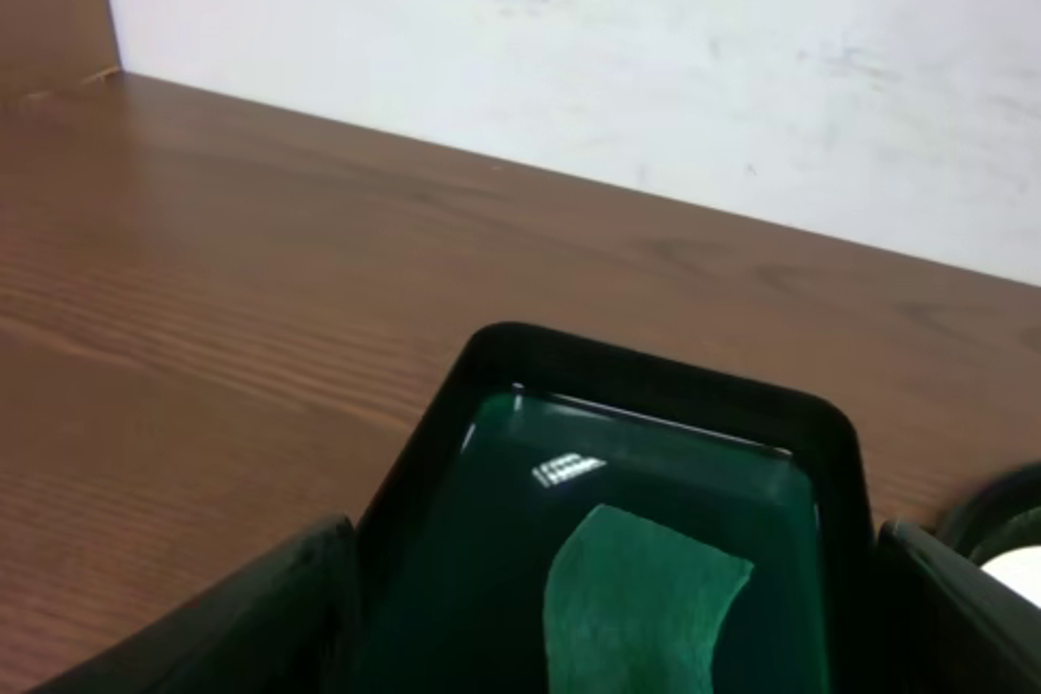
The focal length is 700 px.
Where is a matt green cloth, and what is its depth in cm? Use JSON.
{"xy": [641, 587], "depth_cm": 24.9}
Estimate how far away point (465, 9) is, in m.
0.541
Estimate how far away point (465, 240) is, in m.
0.493
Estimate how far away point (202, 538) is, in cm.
26.4
